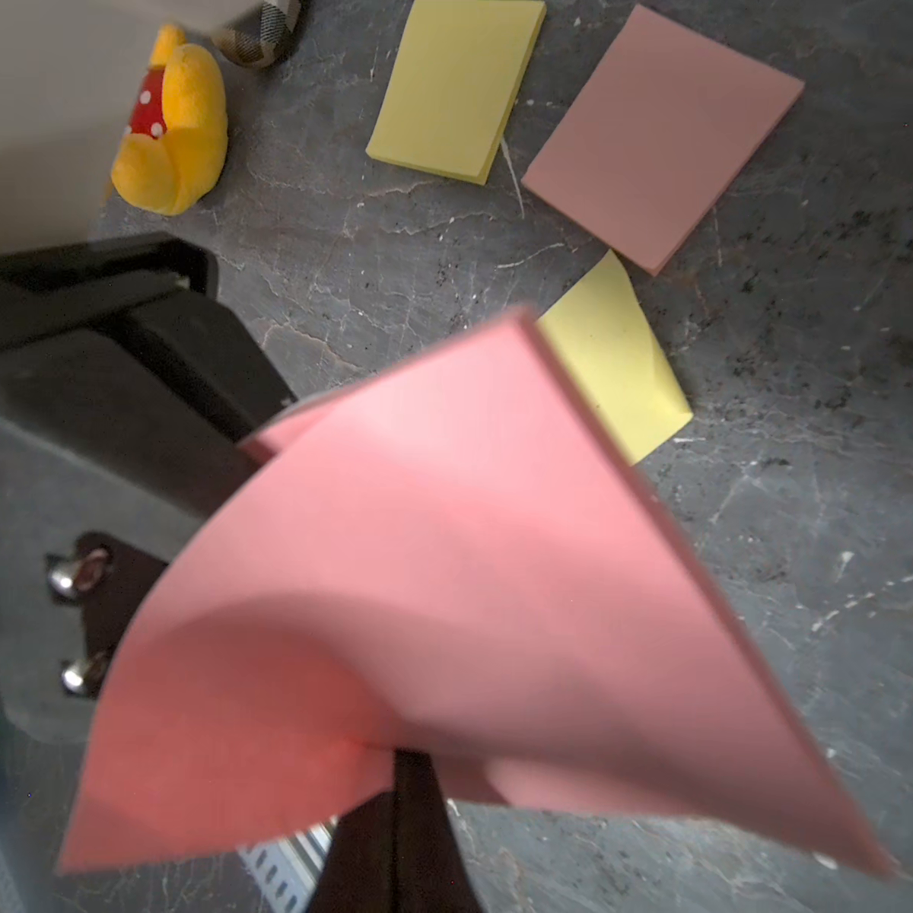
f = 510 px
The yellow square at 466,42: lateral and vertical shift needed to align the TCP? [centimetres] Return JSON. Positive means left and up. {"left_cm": -3.0, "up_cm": 14.8}
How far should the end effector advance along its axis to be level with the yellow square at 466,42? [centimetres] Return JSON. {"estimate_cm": 26.0}
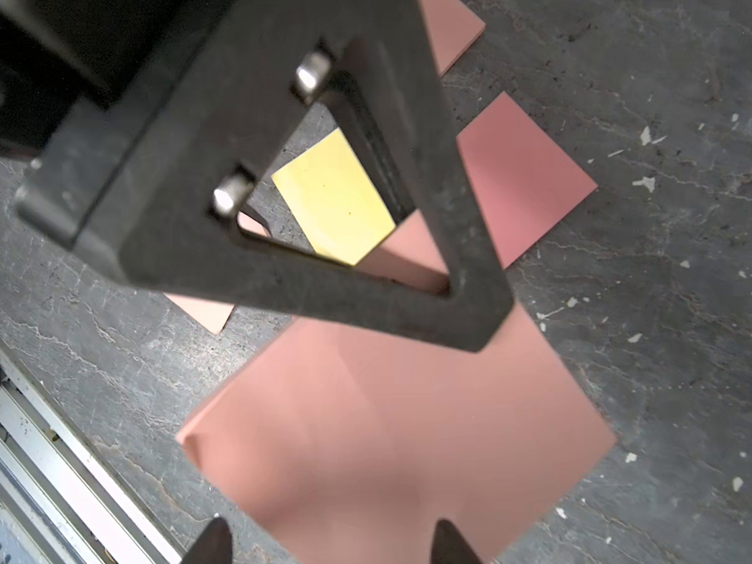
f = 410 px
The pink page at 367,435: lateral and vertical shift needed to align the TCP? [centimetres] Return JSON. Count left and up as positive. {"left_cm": -0.7, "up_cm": 1.6}
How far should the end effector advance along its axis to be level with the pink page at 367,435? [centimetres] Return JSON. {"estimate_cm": 1.4}
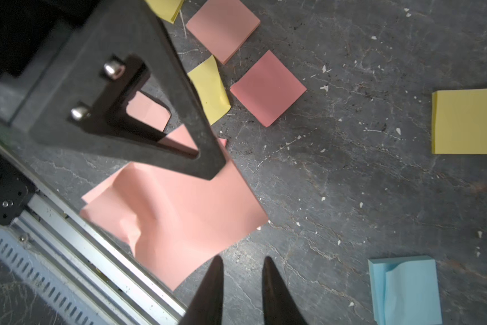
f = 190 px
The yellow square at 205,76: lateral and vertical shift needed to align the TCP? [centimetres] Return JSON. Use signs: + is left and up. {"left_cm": 6.0, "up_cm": 6.3}
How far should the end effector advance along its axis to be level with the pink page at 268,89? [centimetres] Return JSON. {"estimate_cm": 21.4}
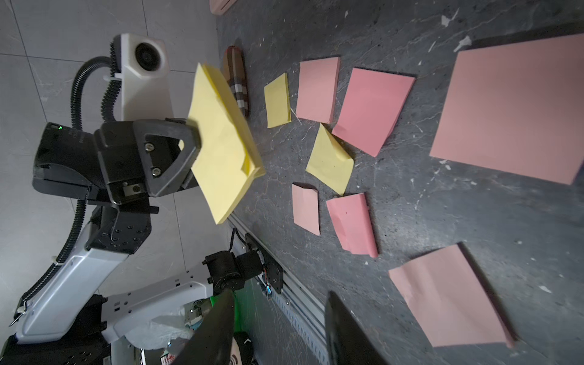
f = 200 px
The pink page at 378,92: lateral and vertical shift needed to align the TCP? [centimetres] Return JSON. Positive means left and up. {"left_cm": -10.7, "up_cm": 7.1}
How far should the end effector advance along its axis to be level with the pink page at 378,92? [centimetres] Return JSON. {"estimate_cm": 18.6}
